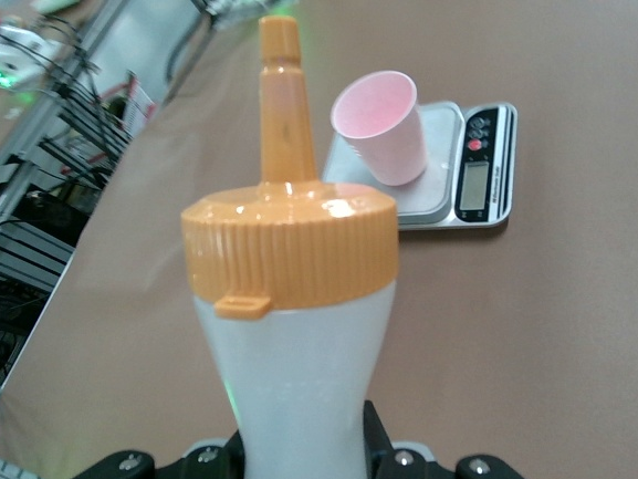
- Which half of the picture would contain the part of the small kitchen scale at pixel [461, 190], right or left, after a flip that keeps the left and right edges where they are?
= right
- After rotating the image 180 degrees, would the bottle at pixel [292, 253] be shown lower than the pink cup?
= no
